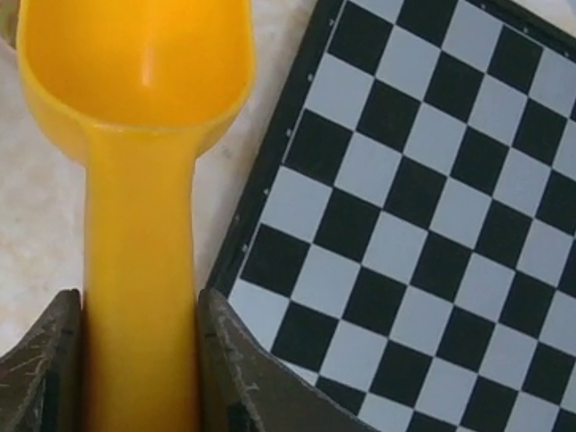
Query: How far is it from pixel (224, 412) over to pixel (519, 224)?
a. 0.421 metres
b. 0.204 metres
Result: a
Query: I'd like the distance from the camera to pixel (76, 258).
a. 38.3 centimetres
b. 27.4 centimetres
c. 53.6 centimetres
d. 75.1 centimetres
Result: a
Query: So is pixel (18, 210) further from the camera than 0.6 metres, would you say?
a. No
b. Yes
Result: a
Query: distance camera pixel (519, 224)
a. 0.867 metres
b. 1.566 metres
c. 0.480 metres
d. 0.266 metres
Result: c
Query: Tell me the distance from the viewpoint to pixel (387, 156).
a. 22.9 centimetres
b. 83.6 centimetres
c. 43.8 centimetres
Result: c
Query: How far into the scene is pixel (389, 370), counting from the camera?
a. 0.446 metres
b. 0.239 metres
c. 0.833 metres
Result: a
